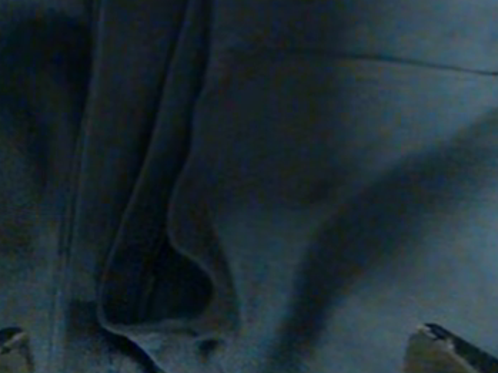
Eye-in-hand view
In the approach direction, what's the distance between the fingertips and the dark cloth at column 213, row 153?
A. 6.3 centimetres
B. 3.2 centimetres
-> A
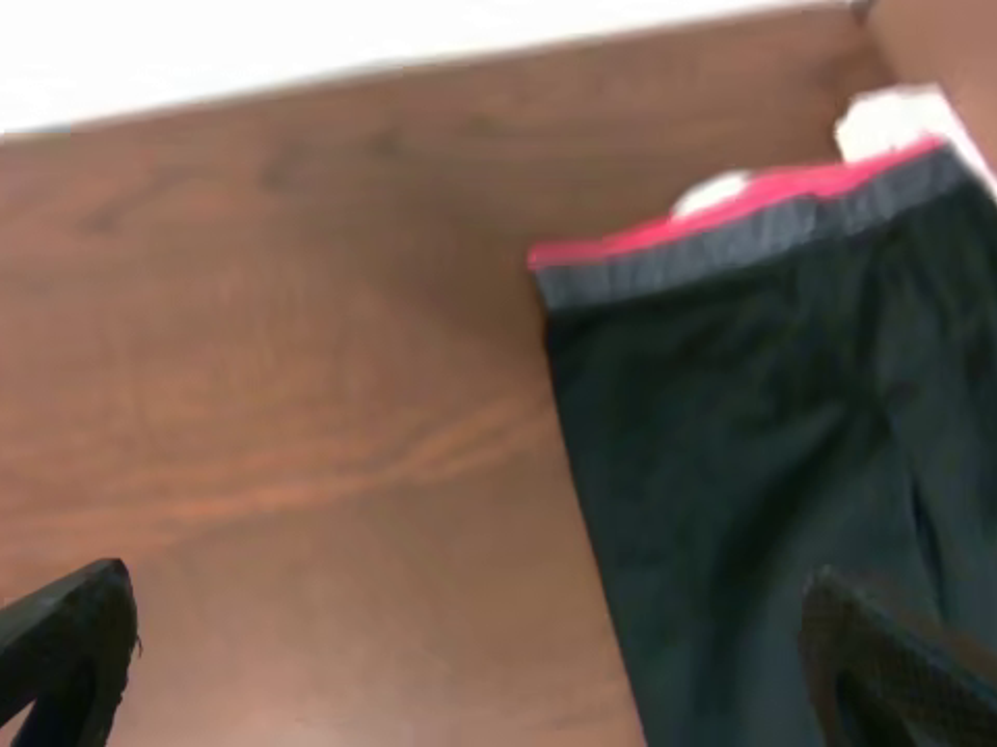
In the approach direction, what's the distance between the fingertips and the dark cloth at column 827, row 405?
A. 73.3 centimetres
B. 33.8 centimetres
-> B
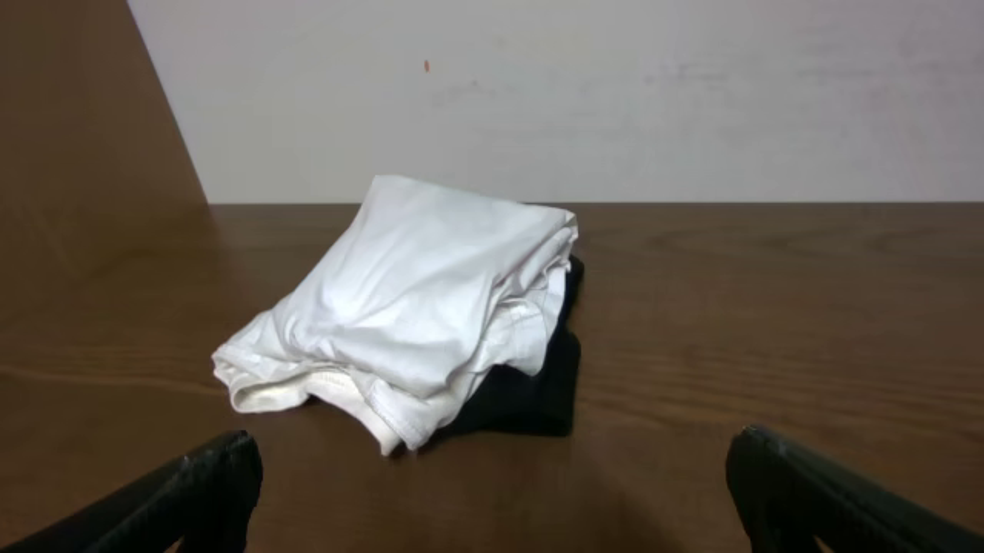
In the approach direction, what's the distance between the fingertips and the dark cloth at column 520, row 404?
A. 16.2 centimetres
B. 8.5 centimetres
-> A
